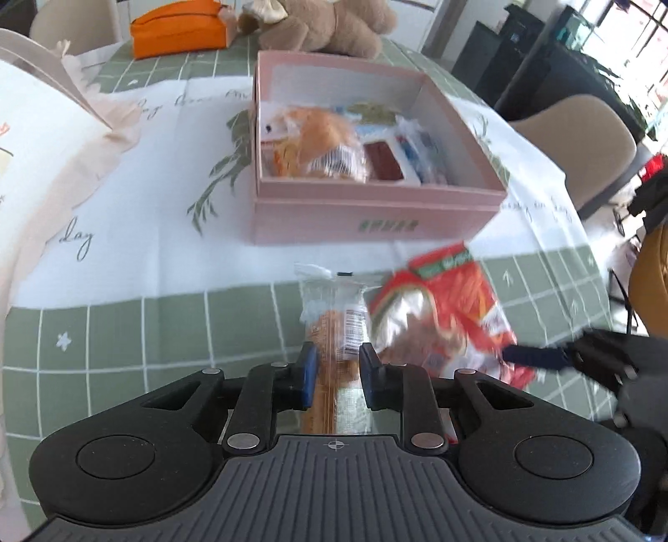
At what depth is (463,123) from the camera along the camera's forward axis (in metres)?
0.26

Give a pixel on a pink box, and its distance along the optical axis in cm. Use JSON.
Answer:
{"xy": [375, 217], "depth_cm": 20.9}

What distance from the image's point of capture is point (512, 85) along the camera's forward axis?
166.7cm

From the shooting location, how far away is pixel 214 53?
344 millimetres

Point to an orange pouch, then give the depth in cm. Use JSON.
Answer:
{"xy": [180, 29], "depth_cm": 29.6}

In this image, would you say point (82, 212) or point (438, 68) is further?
point (438, 68)

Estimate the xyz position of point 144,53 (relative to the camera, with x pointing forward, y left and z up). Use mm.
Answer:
(309, 287, 333)

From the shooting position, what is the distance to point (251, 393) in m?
0.08

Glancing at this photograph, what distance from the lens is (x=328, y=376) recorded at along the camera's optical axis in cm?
12.0

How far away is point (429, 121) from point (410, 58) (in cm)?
28.5

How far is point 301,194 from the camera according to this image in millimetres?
179

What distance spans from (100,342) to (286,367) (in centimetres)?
15.6

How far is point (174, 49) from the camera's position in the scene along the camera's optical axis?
324 millimetres

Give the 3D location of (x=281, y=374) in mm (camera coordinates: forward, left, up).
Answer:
(96, 18, -32)

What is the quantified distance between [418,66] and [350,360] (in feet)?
1.78

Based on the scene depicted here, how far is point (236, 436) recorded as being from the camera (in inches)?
2.38

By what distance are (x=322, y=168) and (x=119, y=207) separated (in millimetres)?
172

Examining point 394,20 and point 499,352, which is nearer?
point 499,352

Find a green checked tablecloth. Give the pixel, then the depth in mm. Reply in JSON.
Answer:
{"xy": [125, 333], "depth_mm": 170}

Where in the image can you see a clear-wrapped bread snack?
(334, 321)

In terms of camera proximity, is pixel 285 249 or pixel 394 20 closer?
pixel 285 249
